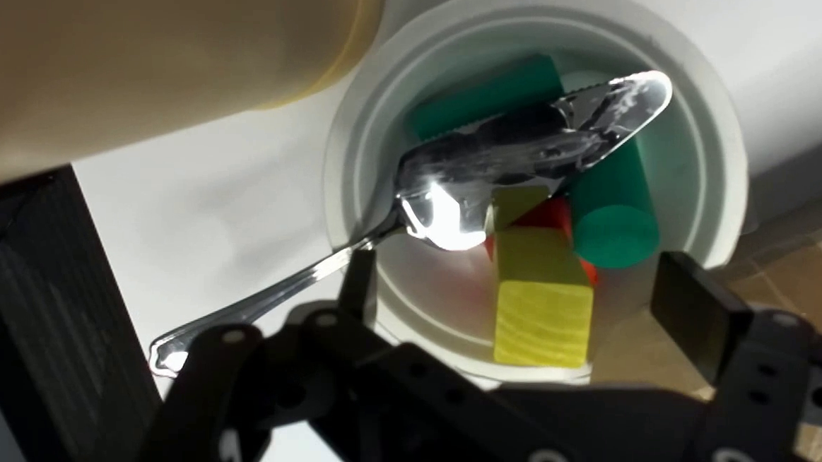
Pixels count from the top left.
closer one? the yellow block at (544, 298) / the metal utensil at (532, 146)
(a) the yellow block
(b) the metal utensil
(a) the yellow block
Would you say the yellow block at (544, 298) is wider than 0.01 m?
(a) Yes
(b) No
(a) Yes
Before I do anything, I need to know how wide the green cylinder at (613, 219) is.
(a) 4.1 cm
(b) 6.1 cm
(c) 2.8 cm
(c) 2.8 cm
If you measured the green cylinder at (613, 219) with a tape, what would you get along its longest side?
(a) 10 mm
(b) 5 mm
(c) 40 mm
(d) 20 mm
(c) 40 mm
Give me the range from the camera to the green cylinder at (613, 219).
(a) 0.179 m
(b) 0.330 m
(a) 0.179 m
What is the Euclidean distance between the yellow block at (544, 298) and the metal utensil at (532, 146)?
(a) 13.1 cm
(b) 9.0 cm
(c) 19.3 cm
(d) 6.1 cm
(d) 6.1 cm
